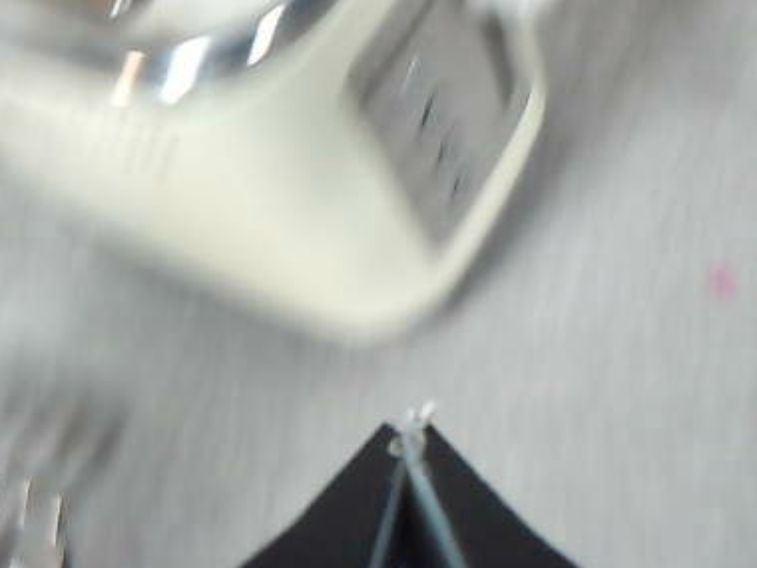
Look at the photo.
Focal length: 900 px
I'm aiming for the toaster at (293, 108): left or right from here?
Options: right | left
left
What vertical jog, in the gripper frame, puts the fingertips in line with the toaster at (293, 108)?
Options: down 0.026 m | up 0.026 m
up 0.026 m
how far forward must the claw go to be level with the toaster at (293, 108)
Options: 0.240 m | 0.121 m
0.121 m
